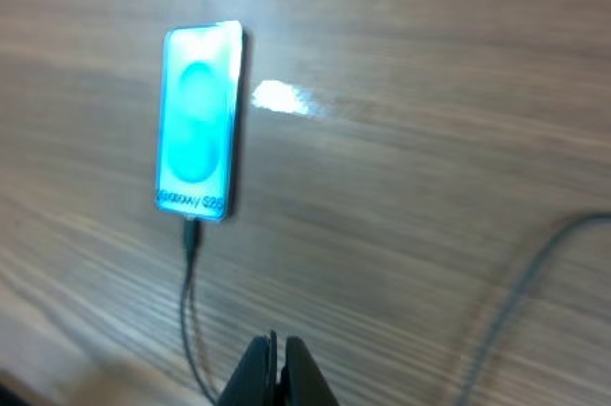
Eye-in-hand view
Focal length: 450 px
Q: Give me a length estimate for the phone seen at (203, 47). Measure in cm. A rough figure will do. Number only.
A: 15
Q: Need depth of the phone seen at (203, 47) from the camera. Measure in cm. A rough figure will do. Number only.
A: 34
